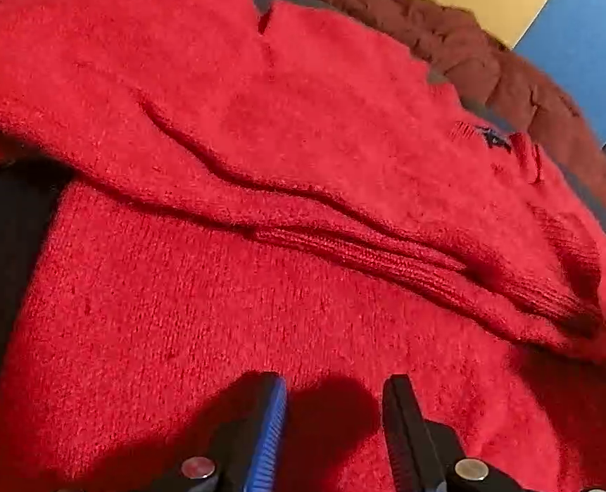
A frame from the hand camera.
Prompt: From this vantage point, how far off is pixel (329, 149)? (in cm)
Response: 16.3 cm

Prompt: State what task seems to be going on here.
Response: Folding or handling clothes

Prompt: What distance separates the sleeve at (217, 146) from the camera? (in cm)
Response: 13.9 cm

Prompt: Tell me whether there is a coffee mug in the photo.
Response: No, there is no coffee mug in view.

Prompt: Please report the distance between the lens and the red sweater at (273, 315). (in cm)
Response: 13.4 cm

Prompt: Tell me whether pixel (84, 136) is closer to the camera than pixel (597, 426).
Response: Yes

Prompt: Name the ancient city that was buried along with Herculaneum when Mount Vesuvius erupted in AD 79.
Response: Pompeii was buried along with Herculaneum in that eruption.

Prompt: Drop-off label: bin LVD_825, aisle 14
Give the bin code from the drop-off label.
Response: The bin code is LVD_825.

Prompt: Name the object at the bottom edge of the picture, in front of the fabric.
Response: A two-fingered gripper

